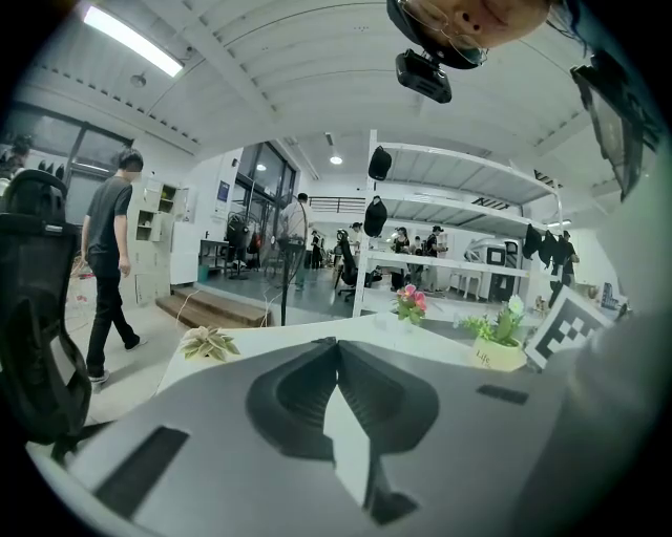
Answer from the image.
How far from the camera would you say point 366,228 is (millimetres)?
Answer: Somewhere near 1002 mm.
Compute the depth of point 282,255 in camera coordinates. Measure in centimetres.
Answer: Its depth is about 125.8 cm.
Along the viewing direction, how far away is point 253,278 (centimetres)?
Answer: I'd say 317.3 cm.
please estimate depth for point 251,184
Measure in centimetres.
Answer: Point 251,184 sits about 405.0 cm away.
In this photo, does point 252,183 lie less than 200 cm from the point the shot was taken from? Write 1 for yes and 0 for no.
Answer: 0
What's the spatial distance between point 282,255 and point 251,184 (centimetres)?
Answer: approx 419.8 cm
